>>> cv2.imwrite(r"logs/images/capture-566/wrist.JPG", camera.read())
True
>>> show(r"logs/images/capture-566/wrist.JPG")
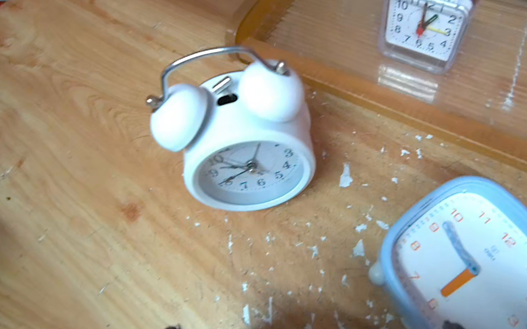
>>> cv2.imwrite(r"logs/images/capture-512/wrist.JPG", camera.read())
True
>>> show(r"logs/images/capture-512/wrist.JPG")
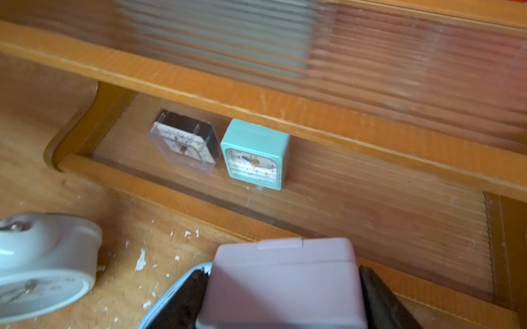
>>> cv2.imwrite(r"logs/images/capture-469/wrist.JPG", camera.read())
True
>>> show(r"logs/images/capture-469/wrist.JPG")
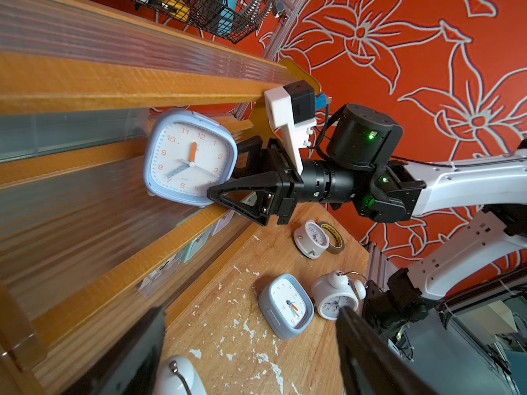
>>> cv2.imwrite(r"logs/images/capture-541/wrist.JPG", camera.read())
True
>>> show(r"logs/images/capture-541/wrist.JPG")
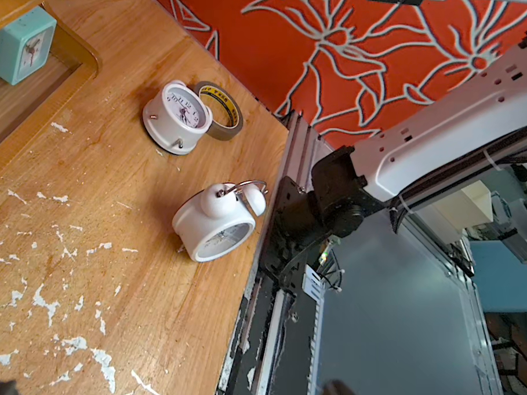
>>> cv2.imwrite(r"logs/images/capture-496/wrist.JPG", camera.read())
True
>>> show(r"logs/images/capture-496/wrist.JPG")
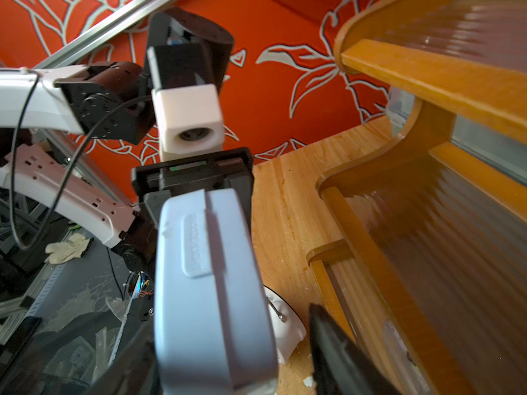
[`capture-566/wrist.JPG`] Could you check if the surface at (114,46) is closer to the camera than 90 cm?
Yes.

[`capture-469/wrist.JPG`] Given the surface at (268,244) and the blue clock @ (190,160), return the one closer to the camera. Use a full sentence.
Between the blue clock @ (190,160) and the surface at (268,244), the nearer to the camera turns out to be the blue clock @ (190,160).

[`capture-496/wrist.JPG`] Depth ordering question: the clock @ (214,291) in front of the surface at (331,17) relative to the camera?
Yes.

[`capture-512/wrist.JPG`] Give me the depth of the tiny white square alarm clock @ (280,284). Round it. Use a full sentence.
Along the camera's viewing axis, the tiny white square alarm clock @ (280,284) is 8 cm out.

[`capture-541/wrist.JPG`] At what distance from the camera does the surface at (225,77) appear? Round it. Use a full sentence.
The estimated depth of the surface at (225,77) from the camera is 72 cm.

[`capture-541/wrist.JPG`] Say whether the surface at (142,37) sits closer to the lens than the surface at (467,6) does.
Yes.

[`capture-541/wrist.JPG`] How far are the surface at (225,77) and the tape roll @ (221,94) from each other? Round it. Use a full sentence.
The distance of the surface at (225,77) from the tape roll @ (221,94) is about 8 cm.

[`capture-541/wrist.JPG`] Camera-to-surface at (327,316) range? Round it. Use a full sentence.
The camera's distance to the surface at (327,316) comes out to 59 cm.

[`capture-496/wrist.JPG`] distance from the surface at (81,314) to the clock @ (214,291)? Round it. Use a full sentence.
The distance separating the surface at (81,314) and the clock @ (214,291) is roughly 62 cm.

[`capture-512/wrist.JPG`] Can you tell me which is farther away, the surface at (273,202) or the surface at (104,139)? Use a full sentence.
Of the surface at (273,202) and the surface at (104,139), the camera is farther from the surface at (104,139).

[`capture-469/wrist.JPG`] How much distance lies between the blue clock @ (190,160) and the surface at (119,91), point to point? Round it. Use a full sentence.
Taking depth into account, the blue clock @ (190,160) and the surface at (119,91) are 13 cm apart.

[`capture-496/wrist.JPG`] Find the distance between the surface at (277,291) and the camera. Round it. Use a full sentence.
The surface at (277,291) has a depth from the camera of 39 cm.

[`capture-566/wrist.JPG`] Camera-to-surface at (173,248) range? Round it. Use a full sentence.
The z-distance from the camera to the surface at (173,248) is 25 cm.

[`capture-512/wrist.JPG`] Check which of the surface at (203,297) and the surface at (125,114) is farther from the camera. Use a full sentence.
Between the surface at (203,297) and the surface at (125,114), the more distant from the lens is the surface at (125,114).

